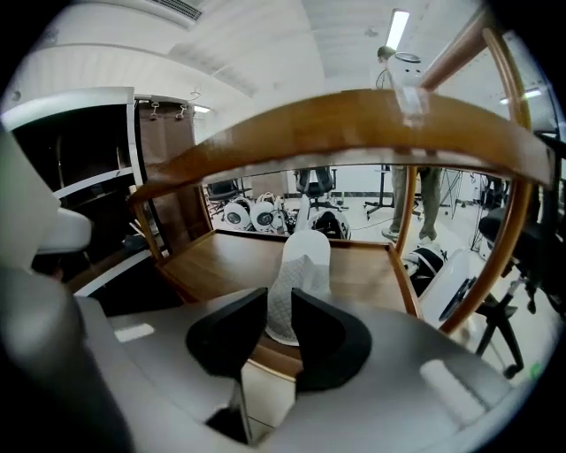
**Question:** which of the surface at (234, 188) and the surface at (369, 266) does the camera see from farther away
**Answer:** The surface at (234, 188)

**Question:** please estimate depth for the surface at (187, 172)
Answer in centimetres.
**Answer:** 7.7 centimetres

**Question:** Compute the norm of the vector from the surface at (191, 199) to the surface at (180, 145). Answer in centimetres.
**Answer:** 24.6 centimetres

**Question:** How far is the surface at (326, 191) from where the picture was taken? Answer in centimetres.
**Answer:** 164.8 centimetres

**Question:** Give me the range from the camera to the surface at (191, 199). Answer in centimetres.
**Answer:** 53.8 centimetres

**Question:** Checking: how far is the surface at (312, 193) from my camera right now? Answer in centimetres.
**Answer:** 169.2 centimetres

**Question:** Can you tell if the surface at (180, 145) is more than 18 centimetres away from the camera? (Y/N)
**Answer:** Y

**Question:** How far off is the surface at (369, 266) from the surface at (234, 188)? Answer in centimetres.
**Answer:** 260.8 centimetres

